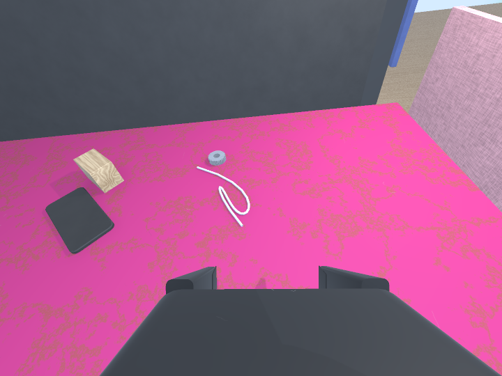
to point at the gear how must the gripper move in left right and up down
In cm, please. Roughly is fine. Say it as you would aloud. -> Left nine centimetres, up twelve centimetres.
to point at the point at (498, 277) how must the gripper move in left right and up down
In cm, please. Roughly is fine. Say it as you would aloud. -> Right thirty-two centimetres, down six centimetres.
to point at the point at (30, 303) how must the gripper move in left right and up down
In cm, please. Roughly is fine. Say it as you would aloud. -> Left thirty-four centimetres, down twelve centimetres.
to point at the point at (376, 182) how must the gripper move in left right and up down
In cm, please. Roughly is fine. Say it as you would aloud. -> Right twenty-three centimetres, up six centimetres.
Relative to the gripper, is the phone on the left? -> Yes.
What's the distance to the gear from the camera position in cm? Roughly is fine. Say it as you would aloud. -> Fifty-three centimetres.
